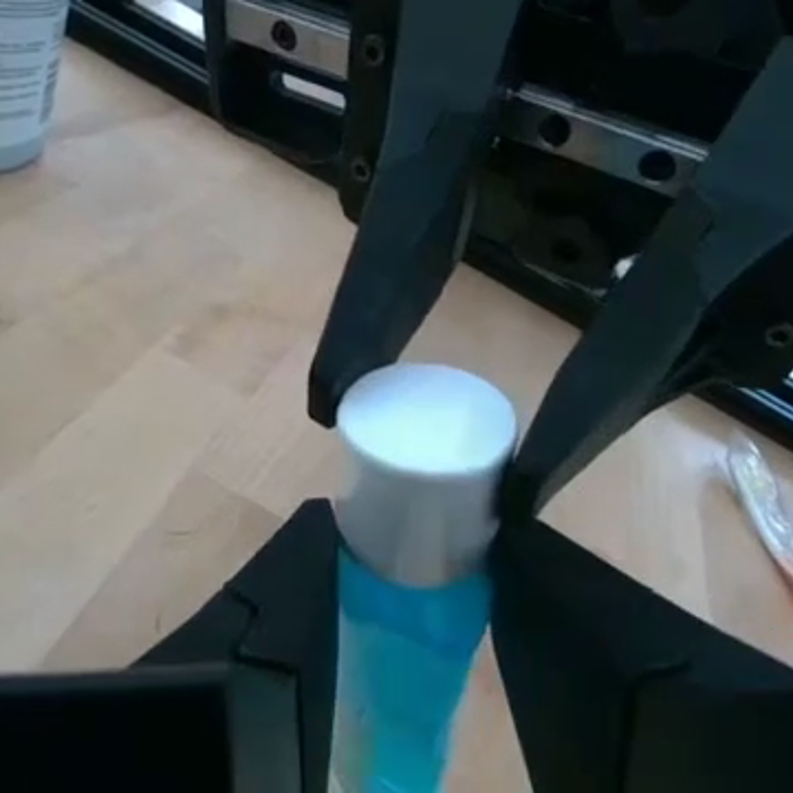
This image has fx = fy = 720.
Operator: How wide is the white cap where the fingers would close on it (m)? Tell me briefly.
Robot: The white cap: about 0.017 m.
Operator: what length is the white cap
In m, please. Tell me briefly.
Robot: Probably 0.030 m.
